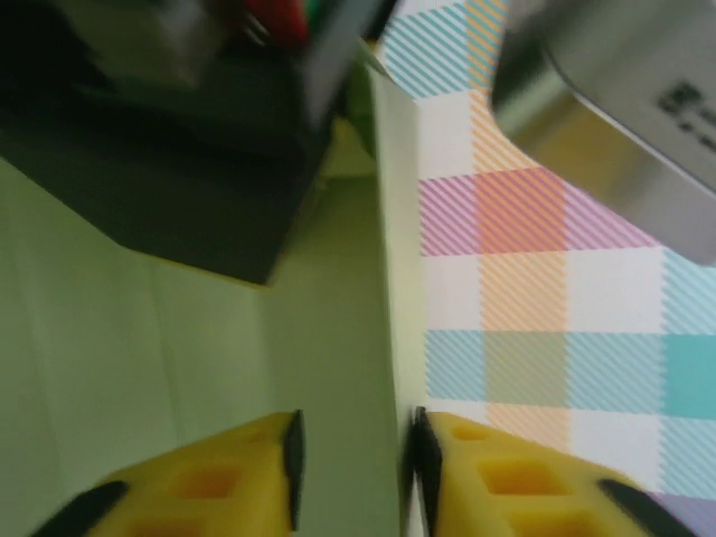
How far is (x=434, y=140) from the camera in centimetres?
48.0

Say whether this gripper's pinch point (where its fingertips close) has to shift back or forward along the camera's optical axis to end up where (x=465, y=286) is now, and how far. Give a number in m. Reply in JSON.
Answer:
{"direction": "forward", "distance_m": 0.405}

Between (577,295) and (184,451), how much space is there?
466 mm

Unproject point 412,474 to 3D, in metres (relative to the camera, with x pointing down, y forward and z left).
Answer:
(0.045, 0.096, -0.013)

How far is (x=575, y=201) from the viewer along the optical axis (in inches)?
17.33

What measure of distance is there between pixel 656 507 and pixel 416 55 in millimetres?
489

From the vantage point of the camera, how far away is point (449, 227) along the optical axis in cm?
49.2

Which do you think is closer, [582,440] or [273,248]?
[273,248]

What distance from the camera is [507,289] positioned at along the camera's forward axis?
1.580 feet

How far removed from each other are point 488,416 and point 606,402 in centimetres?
12.7

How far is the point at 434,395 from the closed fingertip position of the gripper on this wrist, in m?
0.47

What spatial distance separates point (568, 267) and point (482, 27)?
0.26m

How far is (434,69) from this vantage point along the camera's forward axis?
466 mm

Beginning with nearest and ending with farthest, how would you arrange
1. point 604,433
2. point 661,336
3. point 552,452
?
point 552,452 < point 661,336 < point 604,433

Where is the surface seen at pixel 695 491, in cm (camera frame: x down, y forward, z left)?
(22.9, 45.1, -35.3)

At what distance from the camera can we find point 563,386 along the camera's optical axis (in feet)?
1.57

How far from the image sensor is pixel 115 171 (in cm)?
7.4

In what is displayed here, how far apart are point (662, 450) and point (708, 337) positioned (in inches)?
5.10

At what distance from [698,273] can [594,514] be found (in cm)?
46.6

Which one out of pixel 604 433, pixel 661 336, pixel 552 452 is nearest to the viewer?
pixel 552 452

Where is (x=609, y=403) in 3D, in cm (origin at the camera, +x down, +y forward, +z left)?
(14.2, 46.5, -27.4)

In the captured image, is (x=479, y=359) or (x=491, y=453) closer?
(x=491, y=453)

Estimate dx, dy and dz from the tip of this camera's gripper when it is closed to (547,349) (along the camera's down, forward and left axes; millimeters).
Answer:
(52, 385, -211)

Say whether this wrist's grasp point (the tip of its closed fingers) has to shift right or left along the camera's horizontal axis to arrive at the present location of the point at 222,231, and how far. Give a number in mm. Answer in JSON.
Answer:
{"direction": "left", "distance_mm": 26}

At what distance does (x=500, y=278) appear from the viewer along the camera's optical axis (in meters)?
0.48

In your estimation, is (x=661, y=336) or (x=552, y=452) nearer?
(x=552, y=452)

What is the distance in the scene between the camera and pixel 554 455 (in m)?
0.07
